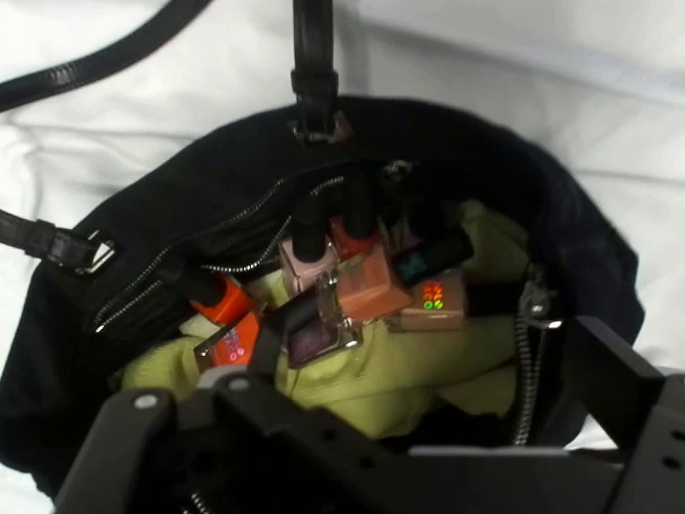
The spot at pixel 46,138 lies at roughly 12.4 in from the camera.
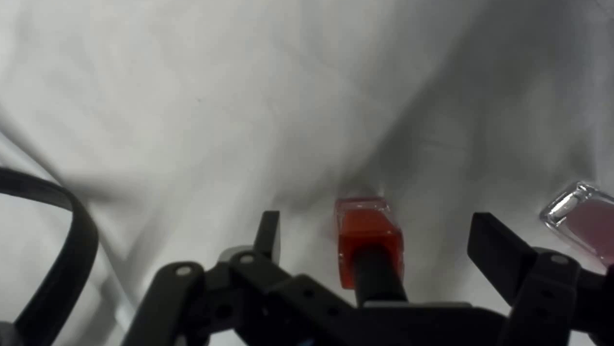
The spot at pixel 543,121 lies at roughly 6.8 in from the camera.
